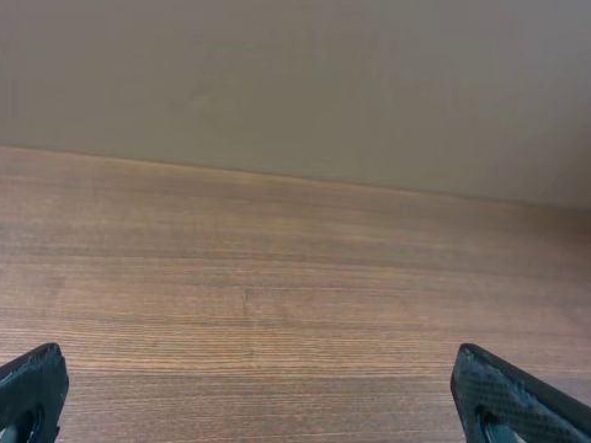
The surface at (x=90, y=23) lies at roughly 466 mm from the camera.
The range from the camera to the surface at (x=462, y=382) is 95 mm.
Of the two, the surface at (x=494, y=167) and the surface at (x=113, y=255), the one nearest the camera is the surface at (x=113, y=255).
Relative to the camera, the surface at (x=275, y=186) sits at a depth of 597 mm.
